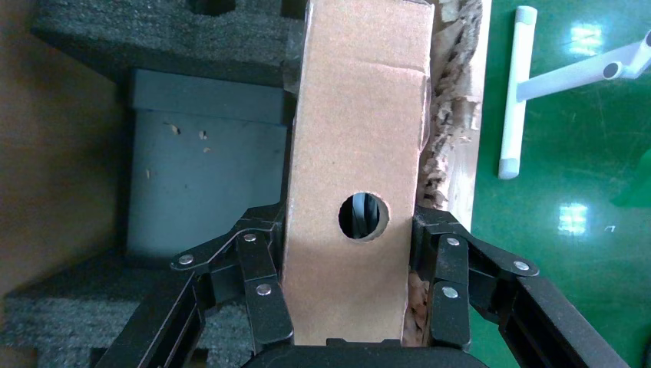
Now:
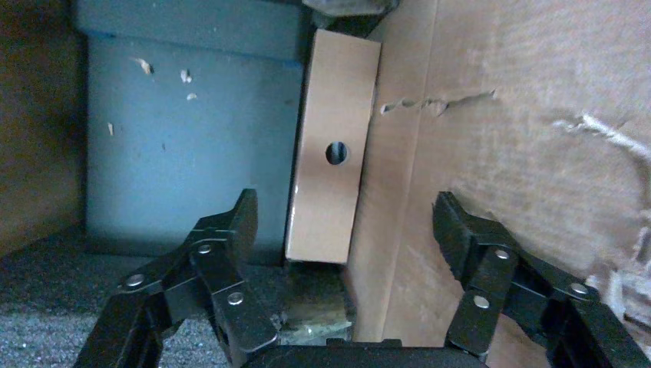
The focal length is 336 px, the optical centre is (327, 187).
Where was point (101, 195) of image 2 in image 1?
[138, 224]
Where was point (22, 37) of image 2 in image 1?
[93, 114]
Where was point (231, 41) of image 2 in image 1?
[235, 111]
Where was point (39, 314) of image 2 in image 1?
[106, 301]
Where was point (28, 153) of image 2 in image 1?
[90, 193]
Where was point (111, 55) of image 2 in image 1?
[150, 123]
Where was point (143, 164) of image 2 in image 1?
[169, 200]
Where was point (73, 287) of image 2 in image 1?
[123, 287]
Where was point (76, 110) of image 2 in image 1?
[122, 161]
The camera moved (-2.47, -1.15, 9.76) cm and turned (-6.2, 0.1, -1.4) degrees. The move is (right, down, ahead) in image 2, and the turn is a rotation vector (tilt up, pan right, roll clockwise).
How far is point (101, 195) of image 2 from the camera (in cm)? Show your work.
Same point in image 1: (138, 224)
Lens distortion: small
With the camera's turn undone = (138, 224) rotated by (6.2, -0.1, 1.4) degrees = (138, 183)
Disparity in x = 138 − 101 = 37 px
Pixels from centre = 138 − 327 = -189 px
Depth = (focal length × move right − pixels from centre × move ahead) ÷ disparity = (336 × (-2.47) − (-189) × 9.76) ÷ 37 = (-829.92 − (-1844.64)) ÷ 37 = 1014.72 ÷ 37 = 27.4 cm
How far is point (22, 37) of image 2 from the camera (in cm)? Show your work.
Same point in image 1: (93, 114)
Lens distortion: small
With the camera's turn undone = (93, 114) rotated by (6.2, -0.1, 1.4) degrees = (87, 69)
Disparity in x = 87 − 22 = 65 px
Pixels from centre = 87 − 327 = -240 px
Depth = (focal length × move right − pixels from centre × move ahead) ÷ disparity = (336 × (-2.47) − (-240) × 9.76) ÷ 65 = (-829.92 − (-2342.4)) ÷ 65 = 1512.48 ÷ 65 = 23.3 cm
